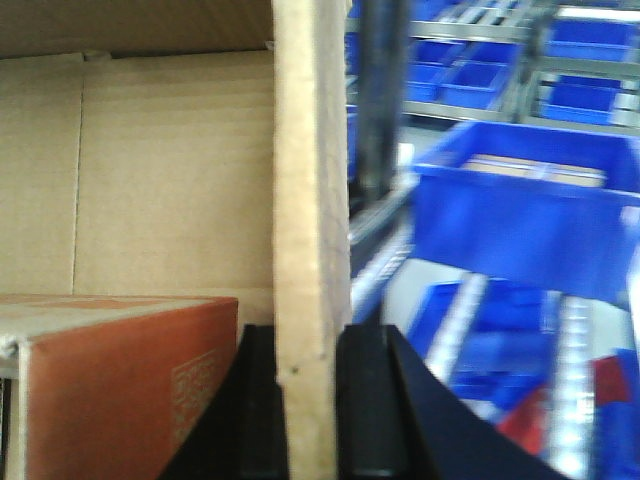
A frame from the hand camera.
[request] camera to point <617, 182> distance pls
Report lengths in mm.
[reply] 882 mm.
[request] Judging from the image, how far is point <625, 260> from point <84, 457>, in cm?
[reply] 74.2 cm.
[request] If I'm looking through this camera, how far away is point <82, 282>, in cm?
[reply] 28.9 cm.
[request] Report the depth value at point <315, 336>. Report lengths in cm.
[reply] 7.8 cm.
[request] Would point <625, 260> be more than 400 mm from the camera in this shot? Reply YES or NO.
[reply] YES.
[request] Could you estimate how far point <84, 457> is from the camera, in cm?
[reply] 12.4 cm.
